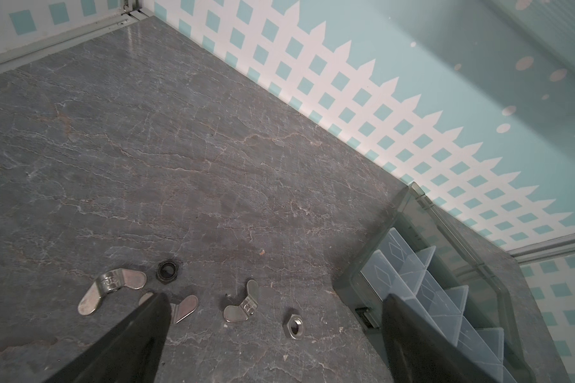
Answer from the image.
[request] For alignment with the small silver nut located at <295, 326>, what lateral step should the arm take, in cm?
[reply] I'd say 2.9cm right.
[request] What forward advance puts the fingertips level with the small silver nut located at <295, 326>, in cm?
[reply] 9.8cm.
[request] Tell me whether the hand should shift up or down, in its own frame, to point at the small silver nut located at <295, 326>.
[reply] Shift down.
